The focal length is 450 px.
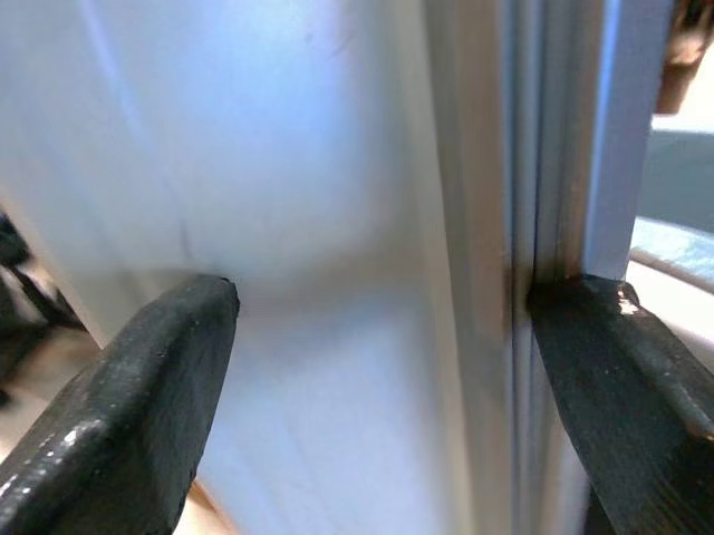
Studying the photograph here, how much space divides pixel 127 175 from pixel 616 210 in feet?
0.320

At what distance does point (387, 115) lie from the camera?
8.1 cm

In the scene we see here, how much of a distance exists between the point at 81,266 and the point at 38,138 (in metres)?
0.030

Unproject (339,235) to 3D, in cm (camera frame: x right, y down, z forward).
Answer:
(-0.3, -0.6, 9.5)

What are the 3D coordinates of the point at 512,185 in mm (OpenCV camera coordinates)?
(27, -14, 77)

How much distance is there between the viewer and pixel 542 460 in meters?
0.125

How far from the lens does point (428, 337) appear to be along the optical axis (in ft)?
0.359

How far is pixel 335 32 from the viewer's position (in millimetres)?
75

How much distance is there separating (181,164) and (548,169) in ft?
0.228

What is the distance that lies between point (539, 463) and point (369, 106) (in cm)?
10.7

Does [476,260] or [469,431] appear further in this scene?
[469,431]

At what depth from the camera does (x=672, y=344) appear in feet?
0.216

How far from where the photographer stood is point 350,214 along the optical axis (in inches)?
3.61

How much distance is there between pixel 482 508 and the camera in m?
0.150

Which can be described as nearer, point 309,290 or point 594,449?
point 594,449

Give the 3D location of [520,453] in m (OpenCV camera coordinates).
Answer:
(0.045, 0.052, 0.123)

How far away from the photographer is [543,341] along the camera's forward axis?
90 millimetres

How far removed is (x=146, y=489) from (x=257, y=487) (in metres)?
0.117

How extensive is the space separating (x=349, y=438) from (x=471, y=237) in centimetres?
8.4

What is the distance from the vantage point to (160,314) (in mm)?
71

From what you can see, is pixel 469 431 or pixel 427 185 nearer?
pixel 427 185
